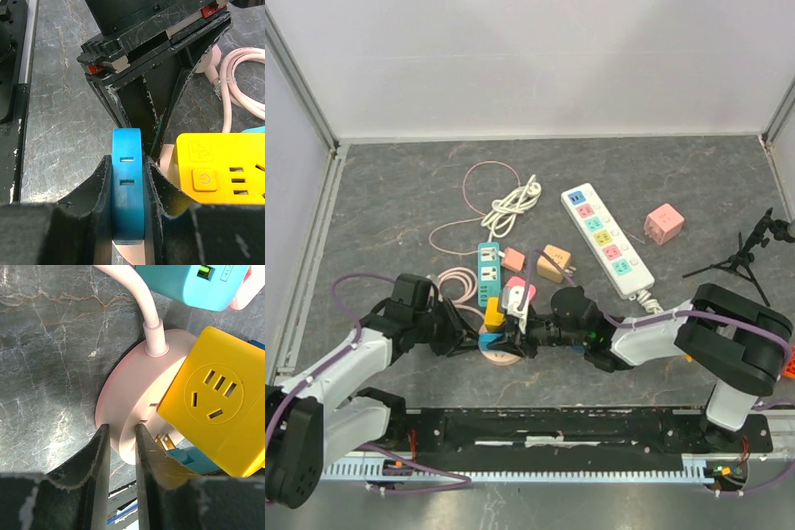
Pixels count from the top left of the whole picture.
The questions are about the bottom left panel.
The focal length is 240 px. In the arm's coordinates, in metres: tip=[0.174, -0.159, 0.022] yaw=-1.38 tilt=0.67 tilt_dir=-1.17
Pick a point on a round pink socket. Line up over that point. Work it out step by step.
Round pink socket: pixel (130, 403)
Where the gripper would land: (122, 428)
Error right in the image ~ 0.004 m
Error up in the image ~ 0.022 m
Image right, in the arm's axes = (cos(yaw), sin(yaw)) = (cos(-1.38), sin(-1.38)) = (0.190, -0.982)
Image up, in the arm's axes = (-sin(yaw), cos(yaw)) = (0.982, 0.190)
Move = error right * image right + error up * image up = 0.004 * (0.190, -0.982) + 0.022 * (0.982, 0.190) = (0.022, 0.000) m
New position = tip + move = (0.174, -0.159) + (0.022, 0.000) = (0.196, -0.159) m
Distance to move = sqrt(0.022**2 + 0.000**2) = 0.022 m
Already lined up (within 0.02 m)? 0.022 >= 0.02, so no
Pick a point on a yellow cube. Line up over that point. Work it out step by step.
Yellow cube: pixel (241, 403)
Where the gripper would land: (122, 428)
Error right in the image ~ 0.036 m
Error up in the image ~ 0.036 m
Image right, in the arm's axes = (cos(yaw), sin(yaw)) = (cos(-1.38), sin(-1.38)) = (0.190, -0.982)
Image up, in the arm's axes = (-sin(yaw), cos(yaw)) = (0.982, 0.190)
Move = error right * image right + error up * image up = 0.036 * (0.190, -0.982) + 0.036 * (0.982, 0.190) = (0.042, -0.029) m
New position = tip + move = (0.174, -0.159) + (0.042, -0.029) = (0.216, -0.188) m
Distance to move = sqrt(0.042**2 + (-0.029)**2) = 0.051 m
Already lined up (within 0.02 m)? 0.051 >= 0.02, so no
